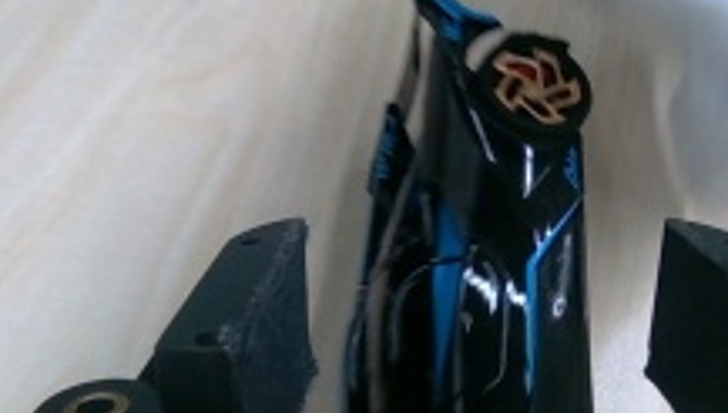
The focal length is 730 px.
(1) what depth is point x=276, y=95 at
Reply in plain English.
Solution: Along the camera's viewing axis, point x=276, y=95 is 206 mm out.
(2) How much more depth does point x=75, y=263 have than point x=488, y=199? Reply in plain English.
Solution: The front-to-back separation from point x=488, y=199 back to point x=75, y=263 is 82 mm.
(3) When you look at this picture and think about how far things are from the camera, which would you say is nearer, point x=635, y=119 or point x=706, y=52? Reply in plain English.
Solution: Measured from the camera, the closer of point x=635, y=119 and point x=706, y=52 is point x=706, y=52.
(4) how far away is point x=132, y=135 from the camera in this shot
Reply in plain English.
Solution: Point x=132, y=135 appears at a camera distance of 196 mm.
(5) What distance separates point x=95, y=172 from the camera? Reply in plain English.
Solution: Seen from the camera, point x=95, y=172 lies at a depth of 189 mm.
